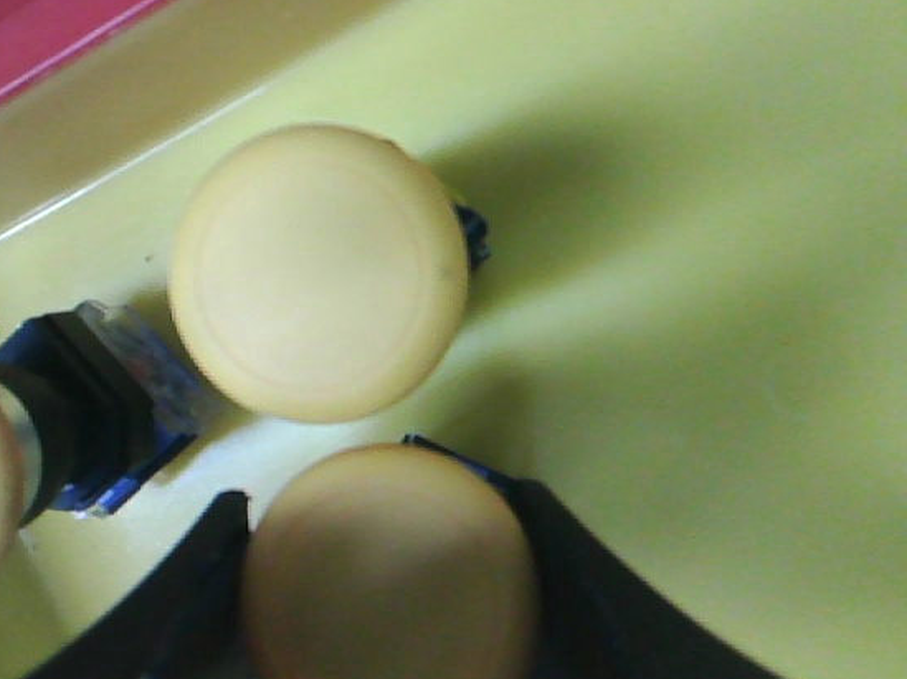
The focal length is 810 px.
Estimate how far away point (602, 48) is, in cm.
17.1
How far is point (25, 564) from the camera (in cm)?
19.3
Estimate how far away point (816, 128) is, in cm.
16.6
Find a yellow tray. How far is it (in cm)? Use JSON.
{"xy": [673, 128], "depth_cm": 17.0}
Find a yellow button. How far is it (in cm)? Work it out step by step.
Position in the image: (318, 280)
Edges: (170, 273), (466, 273)
Size in pixels = 466 - 170 = 296 px
Physical size ≈ 3.8 cm
Depth = focal length × physical size / size in pixels = 810 × 3.8 / 296 = 10.4 cm
